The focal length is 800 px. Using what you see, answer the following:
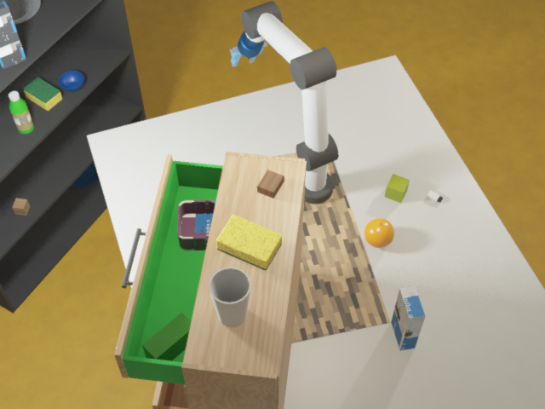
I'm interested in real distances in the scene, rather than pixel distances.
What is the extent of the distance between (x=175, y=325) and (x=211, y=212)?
0.32 m

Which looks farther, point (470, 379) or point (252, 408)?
point (470, 379)

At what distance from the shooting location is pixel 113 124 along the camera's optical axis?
3.00 metres

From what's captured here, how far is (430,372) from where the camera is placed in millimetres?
1983

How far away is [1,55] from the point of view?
2.31m

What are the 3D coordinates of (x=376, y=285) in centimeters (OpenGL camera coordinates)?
(27.6, -21.3, -212.6)

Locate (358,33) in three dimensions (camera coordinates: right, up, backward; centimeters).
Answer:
(40.2, 79.4, -373.8)

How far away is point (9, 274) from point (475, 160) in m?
1.89

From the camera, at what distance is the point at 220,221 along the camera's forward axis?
1.67m

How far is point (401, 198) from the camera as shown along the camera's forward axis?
7.440 ft

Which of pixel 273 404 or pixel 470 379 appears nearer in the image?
pixel 273 404

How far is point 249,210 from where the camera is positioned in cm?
168.4

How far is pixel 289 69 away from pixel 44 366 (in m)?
1.67

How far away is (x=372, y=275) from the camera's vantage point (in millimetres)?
2143

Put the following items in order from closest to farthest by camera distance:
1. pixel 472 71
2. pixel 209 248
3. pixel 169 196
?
pixel 209 248 < pixel 169 196 < pixel 472 71

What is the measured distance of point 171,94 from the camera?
138.29 inches

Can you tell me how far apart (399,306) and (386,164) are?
1.816 ft
